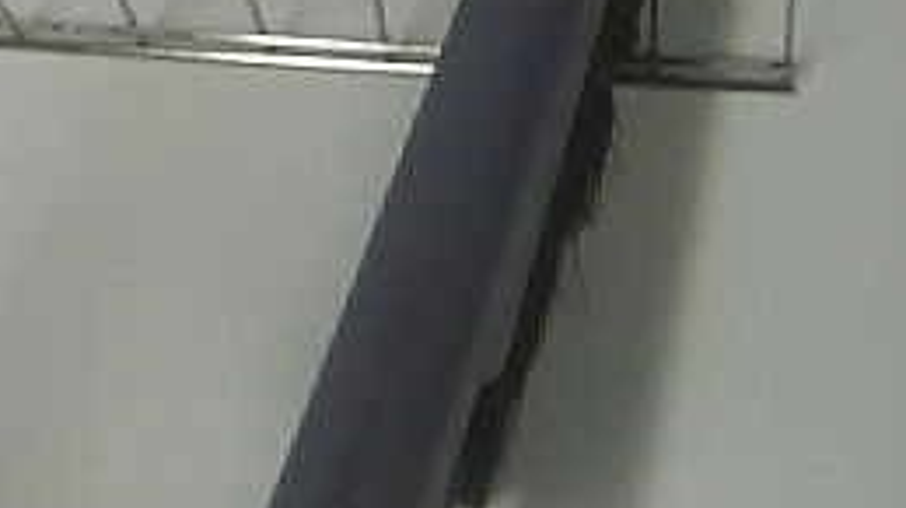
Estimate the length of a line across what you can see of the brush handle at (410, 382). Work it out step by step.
Real span ≈ 2.9 cm
Opposite edges: (327, 354), (469, 403)
Span in the image = √((469 - 327)² + (403 - 354)²) = 150 px
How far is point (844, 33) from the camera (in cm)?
48.6
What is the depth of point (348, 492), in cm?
30.9
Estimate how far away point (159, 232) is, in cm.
47.6
